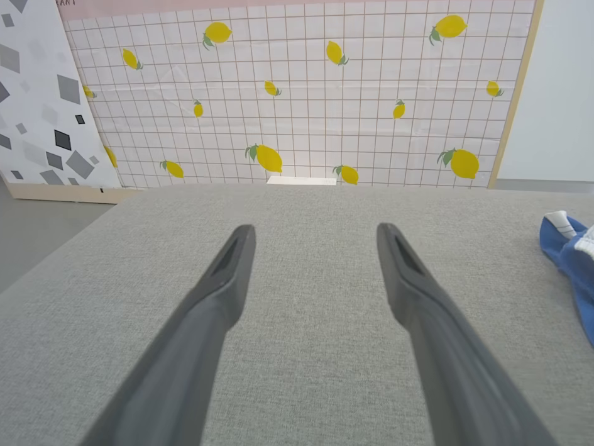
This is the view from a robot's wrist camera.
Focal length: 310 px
Operator: Next, the distance between the lemon-print grid wall panel at column 305, row 97 and the surface at column 535, row 115. Tell me briefly.
Robot: They're about 74.0 centimetres apart.
Operator: Next, the distance between the surface at column 326, row 376 and the surface at column 74, row 382. Tell me briefly.
Robot: They're about 17.9 centimetres apart.
Operator: Next, the distance between the surface at column 582, row 255 and the surface at column 479, row 27. Tell me briefly.
Robot: They're about 71.8 centimetres apart.
Operator: Next, the distance between the surface at column 476, row 53 and the surface at column 554, row 125. Tell me briefly.
Robot: They're about 45.1 centimetres apart.
